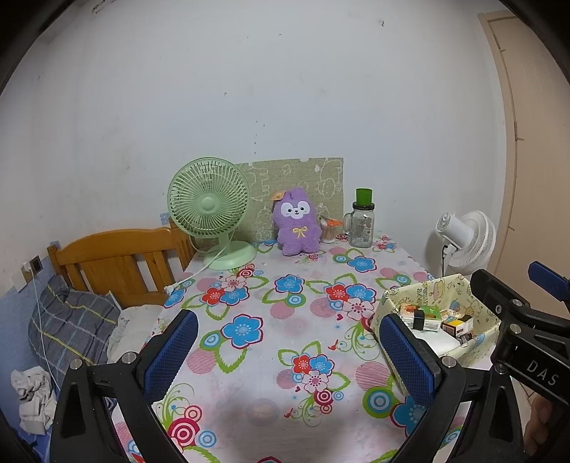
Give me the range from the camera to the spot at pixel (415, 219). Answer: 82.6 centimetres.
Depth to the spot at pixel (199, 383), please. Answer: 29.1 centimetres.
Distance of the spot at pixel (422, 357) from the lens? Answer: 6.7 centimetres.
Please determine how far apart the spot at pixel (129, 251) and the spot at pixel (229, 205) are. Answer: 54.5 centimetres.
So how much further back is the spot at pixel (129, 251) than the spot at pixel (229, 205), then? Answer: 19.5 centimetres.
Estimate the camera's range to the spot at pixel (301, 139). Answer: 67.0 centimetres.
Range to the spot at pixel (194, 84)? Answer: 54.0 centimetres.
